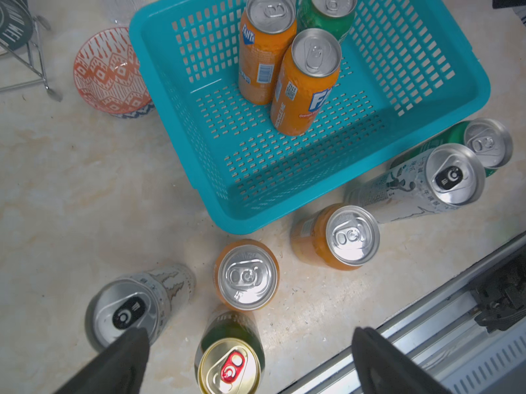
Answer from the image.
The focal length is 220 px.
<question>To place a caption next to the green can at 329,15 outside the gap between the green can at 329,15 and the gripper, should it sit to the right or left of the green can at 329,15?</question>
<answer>right</answer>
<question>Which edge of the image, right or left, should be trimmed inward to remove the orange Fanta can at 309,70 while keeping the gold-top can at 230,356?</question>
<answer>right</answer>
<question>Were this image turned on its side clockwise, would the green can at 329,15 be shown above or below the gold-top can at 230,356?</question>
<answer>below</answer>
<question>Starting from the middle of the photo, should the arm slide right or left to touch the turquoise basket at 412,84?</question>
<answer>right</answer>
